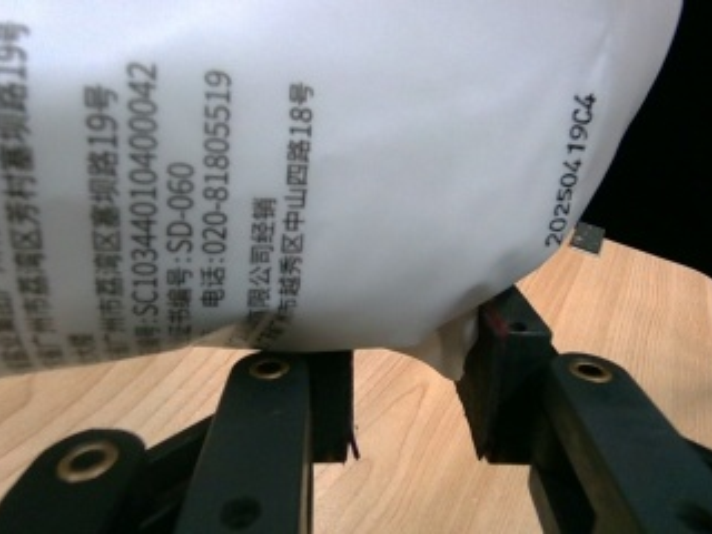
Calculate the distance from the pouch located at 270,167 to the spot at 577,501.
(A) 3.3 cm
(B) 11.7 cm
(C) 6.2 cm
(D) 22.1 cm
C
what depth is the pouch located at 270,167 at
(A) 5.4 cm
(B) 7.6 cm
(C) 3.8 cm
A
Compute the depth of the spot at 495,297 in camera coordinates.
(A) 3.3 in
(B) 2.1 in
A
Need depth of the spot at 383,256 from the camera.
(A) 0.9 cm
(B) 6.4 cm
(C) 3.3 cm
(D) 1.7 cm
B
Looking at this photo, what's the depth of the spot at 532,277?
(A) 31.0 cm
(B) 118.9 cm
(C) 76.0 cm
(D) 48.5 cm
A
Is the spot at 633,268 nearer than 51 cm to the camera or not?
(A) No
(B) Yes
B
